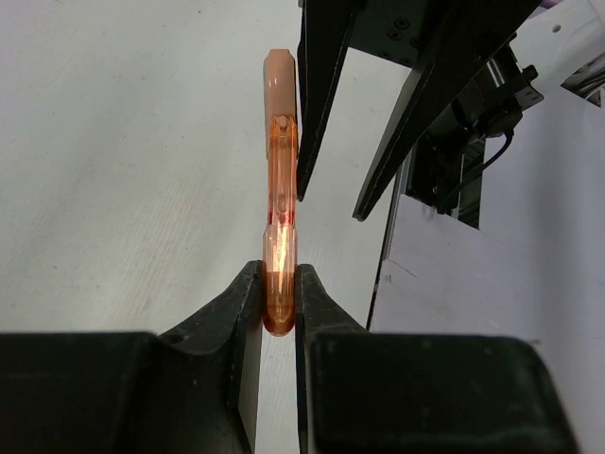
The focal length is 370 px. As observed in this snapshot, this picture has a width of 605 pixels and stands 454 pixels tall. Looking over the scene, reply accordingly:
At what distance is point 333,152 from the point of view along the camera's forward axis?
446 mm

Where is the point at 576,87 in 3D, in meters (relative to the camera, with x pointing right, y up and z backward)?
(0.496, 0.253, -0.648)

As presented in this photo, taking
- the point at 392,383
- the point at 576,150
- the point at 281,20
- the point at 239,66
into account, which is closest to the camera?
the point at 392,383

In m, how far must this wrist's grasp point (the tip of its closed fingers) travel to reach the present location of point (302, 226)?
0.25

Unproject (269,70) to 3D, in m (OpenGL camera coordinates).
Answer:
(-0.011, 0.067, -0.154)

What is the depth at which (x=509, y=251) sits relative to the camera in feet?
1.59

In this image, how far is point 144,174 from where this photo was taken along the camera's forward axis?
36.8 centimetres

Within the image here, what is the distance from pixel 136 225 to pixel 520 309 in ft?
1.50

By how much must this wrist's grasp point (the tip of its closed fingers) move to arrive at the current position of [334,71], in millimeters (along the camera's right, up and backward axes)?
(19, 73, 19)

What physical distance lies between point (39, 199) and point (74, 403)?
370 millimetres

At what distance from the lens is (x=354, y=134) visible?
466 millimetres

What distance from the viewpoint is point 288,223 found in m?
0.14

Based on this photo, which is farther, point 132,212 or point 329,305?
point 132,212

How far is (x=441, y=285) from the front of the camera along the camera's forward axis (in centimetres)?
43.0

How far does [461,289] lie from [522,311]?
0.09 m

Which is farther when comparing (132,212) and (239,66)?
(239,66)

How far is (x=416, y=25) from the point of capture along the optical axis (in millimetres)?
149

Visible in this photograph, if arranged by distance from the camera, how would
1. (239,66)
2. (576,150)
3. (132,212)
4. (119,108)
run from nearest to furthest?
(132,212) → (119,108) → (239,66) → (576,150)

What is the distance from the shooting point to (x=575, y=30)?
0.33 metres

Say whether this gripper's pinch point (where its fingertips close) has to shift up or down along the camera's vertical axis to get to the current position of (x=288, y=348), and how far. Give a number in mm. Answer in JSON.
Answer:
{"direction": "down", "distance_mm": 96}

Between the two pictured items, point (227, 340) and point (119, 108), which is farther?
point (119, 108)

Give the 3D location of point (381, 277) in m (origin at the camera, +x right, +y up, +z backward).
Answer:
(0.094, -0.052, -0.406)

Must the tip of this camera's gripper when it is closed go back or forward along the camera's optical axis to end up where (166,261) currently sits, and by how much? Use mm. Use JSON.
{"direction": "forward", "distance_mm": 197}

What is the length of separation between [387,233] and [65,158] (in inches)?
13.54

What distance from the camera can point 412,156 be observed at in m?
0.48

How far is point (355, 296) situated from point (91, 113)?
330 mm

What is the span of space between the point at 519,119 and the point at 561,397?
1.074ft
